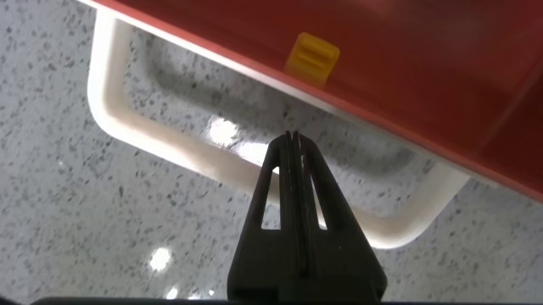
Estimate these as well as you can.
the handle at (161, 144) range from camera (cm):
15
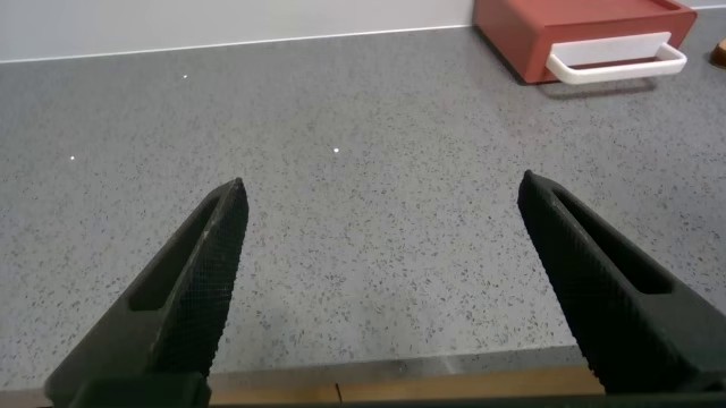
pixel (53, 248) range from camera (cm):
34
